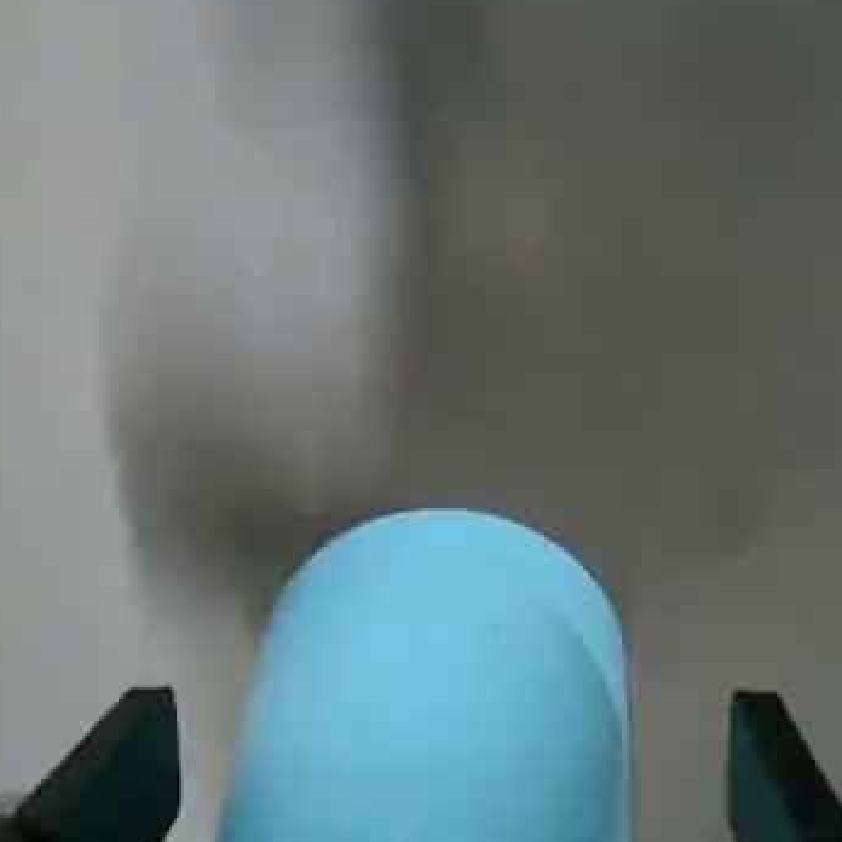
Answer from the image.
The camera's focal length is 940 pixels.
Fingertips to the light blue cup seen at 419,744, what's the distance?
Straight-line range from the fingertips to the light blue cup seen at 419,744: 31 millimetres.
